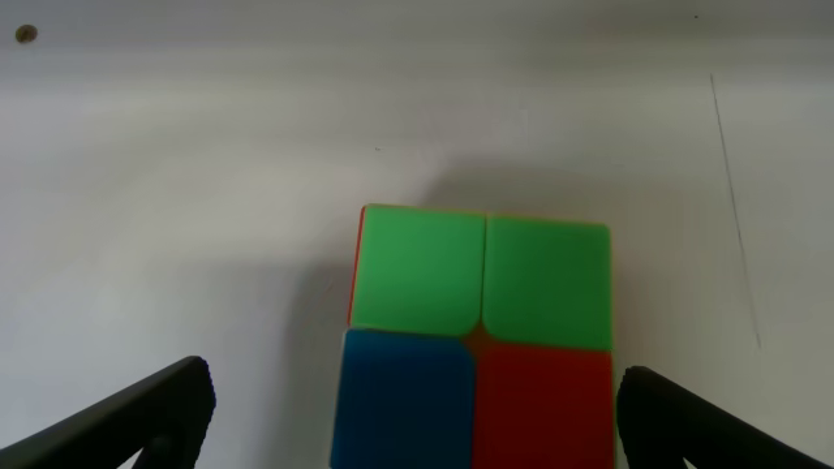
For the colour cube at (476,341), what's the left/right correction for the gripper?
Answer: right by 14 mm
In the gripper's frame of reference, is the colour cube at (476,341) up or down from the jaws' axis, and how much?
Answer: up by 7 mm
